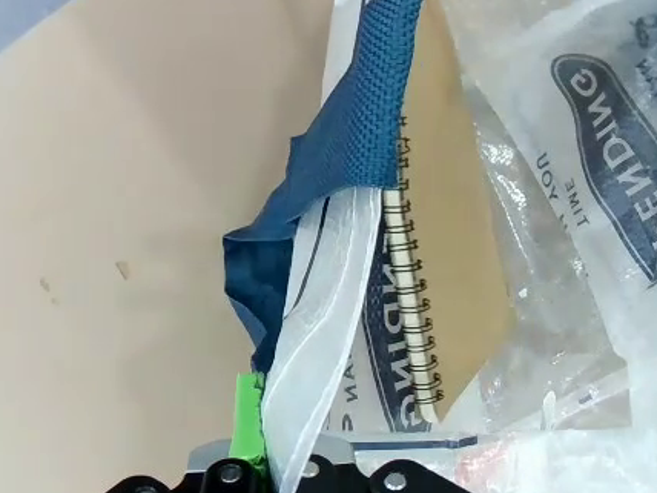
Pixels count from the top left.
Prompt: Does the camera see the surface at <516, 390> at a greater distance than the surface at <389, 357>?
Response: Yes.

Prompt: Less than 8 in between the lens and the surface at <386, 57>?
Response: Yes.

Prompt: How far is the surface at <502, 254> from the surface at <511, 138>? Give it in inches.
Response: 2.9 in.

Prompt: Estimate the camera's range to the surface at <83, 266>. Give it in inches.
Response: 13.6 in.

